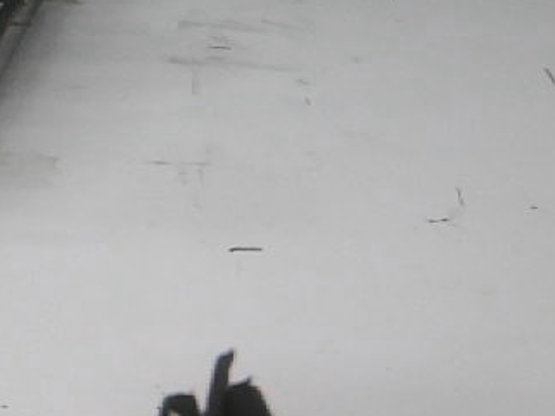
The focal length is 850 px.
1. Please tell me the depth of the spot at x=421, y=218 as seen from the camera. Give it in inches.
16.5
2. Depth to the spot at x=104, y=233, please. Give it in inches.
15.3
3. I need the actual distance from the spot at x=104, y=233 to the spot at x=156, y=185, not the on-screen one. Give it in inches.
1.9
